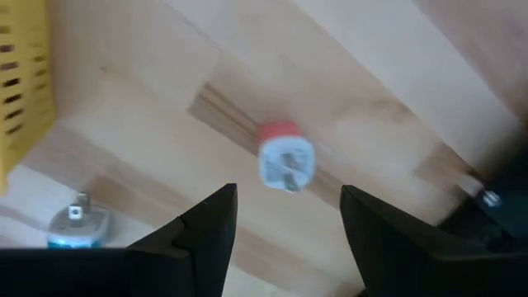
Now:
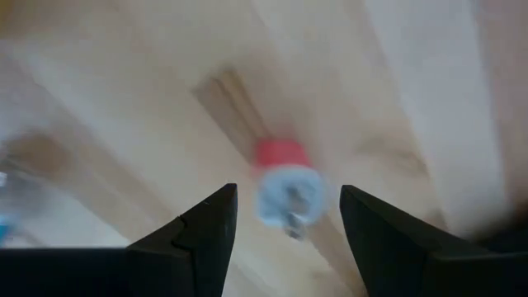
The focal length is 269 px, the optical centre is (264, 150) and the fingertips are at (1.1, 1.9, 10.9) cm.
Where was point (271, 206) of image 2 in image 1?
[272, 171]
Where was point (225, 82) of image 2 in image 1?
[207, 95]
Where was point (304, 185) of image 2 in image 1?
[297, 150]
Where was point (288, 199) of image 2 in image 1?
[285, 163]
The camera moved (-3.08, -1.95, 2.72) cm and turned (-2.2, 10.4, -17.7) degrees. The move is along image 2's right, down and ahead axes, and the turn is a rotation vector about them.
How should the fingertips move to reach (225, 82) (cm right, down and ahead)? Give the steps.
Match in image 1: (207, 95)
Lens distortion: small
Corrected for the turn = (207, 95) rotated by (2.2, -10.4, 17.7) degrees = (176, 58)
Parallax in x = 176 - 225 = -49 px
Pixels from centre = 176 - 264 = -88 px
Depth = (focal length * move right - pixels from centre * move ahead) / parallax = (269 * (-3.08) - (-88) * 2.72) / (-49) = (-828.52 - (-239.36)) / (-49) = -589.16 / (-49) = 12.0 cm
Right of the camera = (x - centre x) * depth / focal length = (225 - 264) * 12.0 / 269 = -1.7 cm
Down from the camera = (y - centre y) * depth / focal length = (82 - 150) * 12.0 / 269 = -3.0 cm
Offset = (right, down, depth) - fingertips = (-1.7, -3.0, 12.0) - (1.1, 1.9, 10.9) = (-2.8, -4.9, 1.1) cm
Would the fingertips close on that exact spot? no
